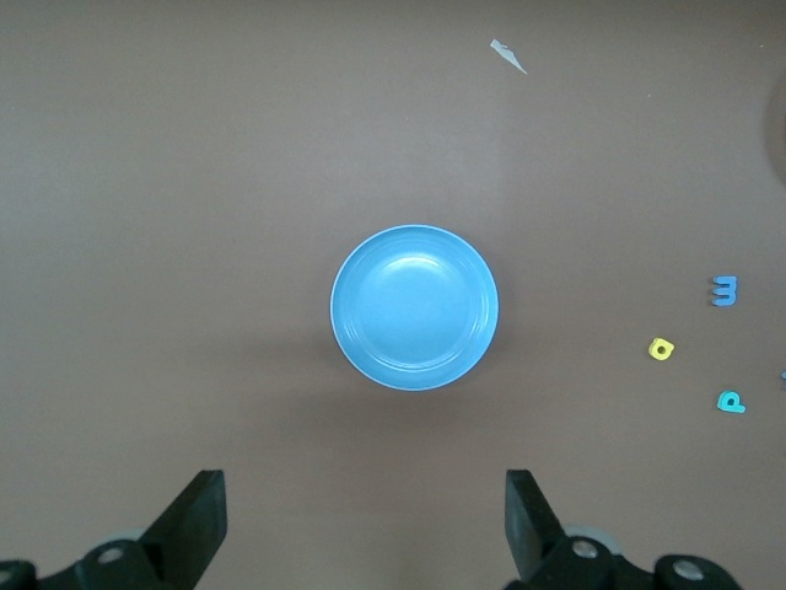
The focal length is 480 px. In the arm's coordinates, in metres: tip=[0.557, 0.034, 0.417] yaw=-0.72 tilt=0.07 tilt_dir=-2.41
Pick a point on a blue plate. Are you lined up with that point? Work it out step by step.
Blue plate: pixel (414, 306)
Where the gripper would land: (391, 298)
Error right in the image ≈ 0.028 m
Error up in the image ≈ -0.011 m
Image right, in the arm's axes = (cos(yaw), sin(yaw)) = (cos(-0.72), sin(-0.72)) = (0.752, -0.659)
Image up, in the arm's axes = (-sin(yaw), cos(yaw)) = (0.659, 0.752)
Move = error right × image right + error up × image up = 0.028 × (0.752, -0.659) + (-0.011) × (0.659, 0.752) = (0.014, -0.027) m
Goal = tip + move = (0.557, 0.034) + (0.014, -0.027) = (0.571, 0.007) m
Length of the move = √(0.014² + (-0.027)²) = 0.030 m
Lined up (within 0.02 m)? 0.030 ≥ 0.02, so no
